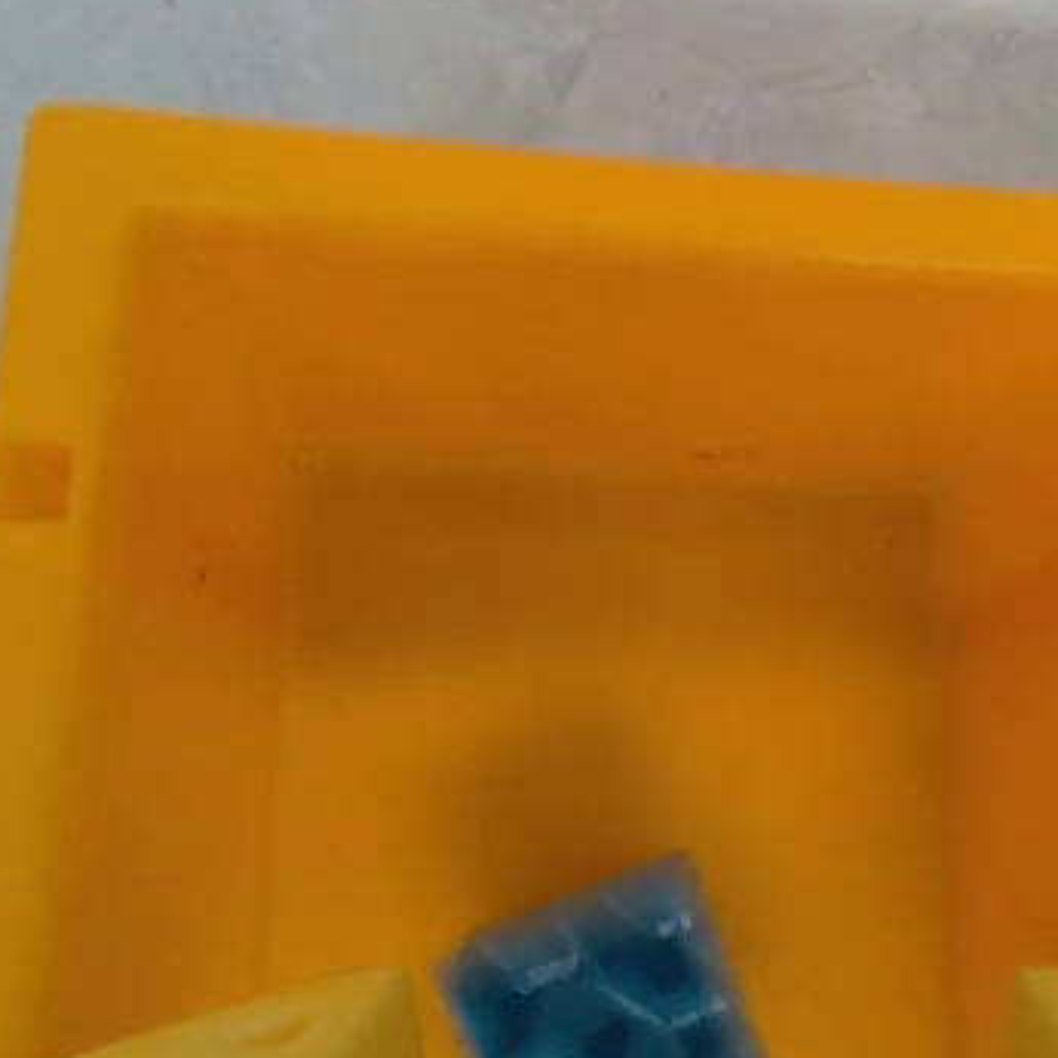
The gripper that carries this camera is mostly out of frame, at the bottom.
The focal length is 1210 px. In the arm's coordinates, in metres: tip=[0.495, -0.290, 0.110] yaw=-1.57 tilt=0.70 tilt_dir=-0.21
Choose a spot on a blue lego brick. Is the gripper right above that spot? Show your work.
Blue lego brick: pixel (614, 1047)
Where the gripper would land: (632, 971)
Offset right in the picture ~ -0.002 m
Offset up in the picture ~ -0.009 m
Picture right, in the arm's axes = (cos(yaw), sin(yaw)) = (cos(-1.57), sin(-1.57)) = (0.001, -1.000)
Picture up, in the arm's axes = (-sin(yaw), cos(yaw)) = (1.000, 0.001)
Move = offset right * picture right + offset up * picture up = -0.002 * (0.001, -1.000) + (-0.009) * (1.000, 0.001) = (-0.009, 0.002) m
New position = tip + move = (0.495, -0.290) + (-0.009, 0.002) = (0.486, -0.288) m
Distance to move = sqrt((-0.009)**2 + 0.002**2) = 0.009 m
Lined up (within 0.02 m)? 0.009 < 0.02, so yes
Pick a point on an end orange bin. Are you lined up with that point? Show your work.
End orange bin: pixel (486, 529)
Where the gripper would land: (632, 971)
Offset right in the picture ~ -0.019 m
Offset up in the picture ~ 0.061 m
Picture right, in the arm's axes = (cos(yaw), sin(yaw)) = (cos(-1.57), sin(-1.57)) = (0.001, -1.000)
Picture up, in the arm's axes = (-sin(yaw), cos(yaw)) = (1.000, 0.001)
Move = offset right * picture right + offset up * picture up = -0.019 * (0.001, -1.000) + 0.061 * (1.000, 0.001) = (0.061, 0.019) m
New position = tip + move = (0.495, -0.290) + (0.061, 0.019) = (0.556, -0.271) m
Distance to move = sqrt(0.061**2 + 0.019**2) = 0.064 m
Lined up (within 0.02 m)? 0.064 >= 0.02, so no
